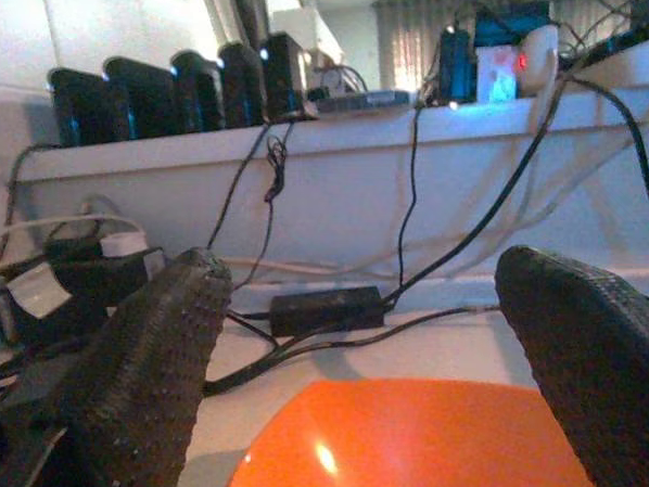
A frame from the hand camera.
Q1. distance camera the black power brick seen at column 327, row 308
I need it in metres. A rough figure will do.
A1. It's 0.51 metres away.

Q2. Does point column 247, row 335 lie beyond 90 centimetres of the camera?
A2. nope

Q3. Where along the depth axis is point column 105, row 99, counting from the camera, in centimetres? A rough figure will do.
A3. The depth is 59 centimetres.

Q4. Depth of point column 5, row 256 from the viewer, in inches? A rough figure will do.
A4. The depth is 22 inches.

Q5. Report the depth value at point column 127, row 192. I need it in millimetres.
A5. Roughly 588 millimetres.

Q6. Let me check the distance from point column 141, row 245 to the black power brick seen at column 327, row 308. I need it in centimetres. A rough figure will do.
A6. Best guess: 24 centimetres.

